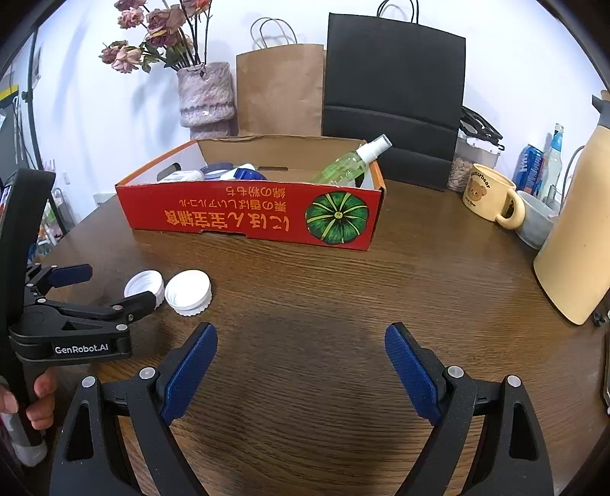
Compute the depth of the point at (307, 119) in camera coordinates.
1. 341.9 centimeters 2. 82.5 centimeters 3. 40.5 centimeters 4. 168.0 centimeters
3

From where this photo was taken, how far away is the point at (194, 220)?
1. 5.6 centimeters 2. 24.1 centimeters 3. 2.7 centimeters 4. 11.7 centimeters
2

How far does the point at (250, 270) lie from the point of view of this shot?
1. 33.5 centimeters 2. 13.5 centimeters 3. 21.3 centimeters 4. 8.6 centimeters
3

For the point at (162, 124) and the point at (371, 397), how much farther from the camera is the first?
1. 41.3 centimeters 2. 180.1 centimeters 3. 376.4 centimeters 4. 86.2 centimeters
1

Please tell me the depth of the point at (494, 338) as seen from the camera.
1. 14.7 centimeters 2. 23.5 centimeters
1

